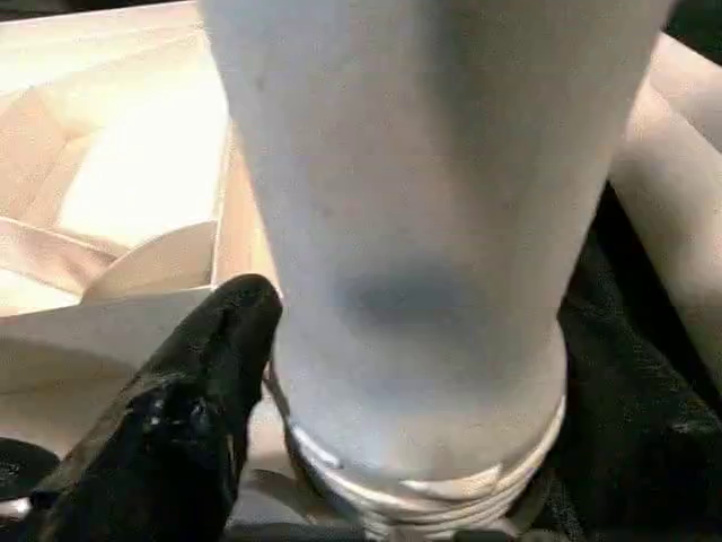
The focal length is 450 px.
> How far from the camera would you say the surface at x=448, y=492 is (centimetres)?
Approx. 7.5 cm.
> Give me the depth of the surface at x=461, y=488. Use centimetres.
Approx. 7.5 cm.
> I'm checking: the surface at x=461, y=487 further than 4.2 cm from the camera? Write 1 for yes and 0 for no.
1
